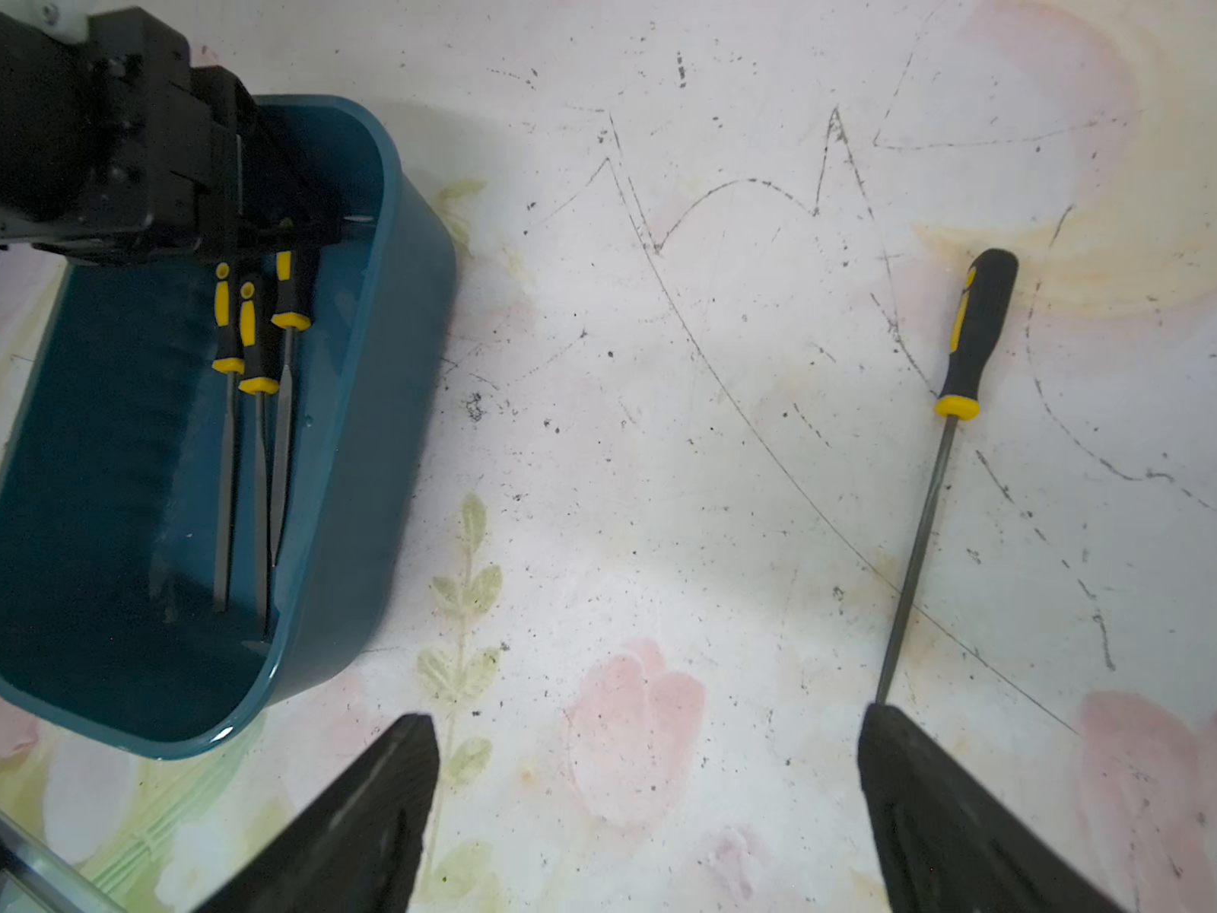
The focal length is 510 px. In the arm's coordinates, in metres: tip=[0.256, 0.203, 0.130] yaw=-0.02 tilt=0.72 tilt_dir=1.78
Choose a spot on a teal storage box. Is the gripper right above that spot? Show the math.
Teal storage box: at (104, 644)
Going straight down, the gripper lands at: (701, 652)
Error right in the picture: about -0.270 m
Error up in the picture: about -0.001 m
Picture right, in the arm's axes = (cos(yaw), sin(yaw)) = (cos(-0.02), sin(-0.02)) = (1.000, -0.020)
Picture up, in the arm's axes = (-sin(yaw), cos(yaw)) = (0.020, 1.000)
Move = error right * picture right + error up * picture up = -0.270 * (1.000, -0.020) + (-0.001) * (0.020, 1.000) = (-0.270, 0.004) m
New position = tip + move = (0.256, 0.203) + (-0.270, 0.004) = (-0.014, 0.207) m
Distance to move = sqrt((-0.270)^2 + 0.004^2) = 0.270 m
Lined up (within 0.02 m)? 0.270 >= 0.02, so no
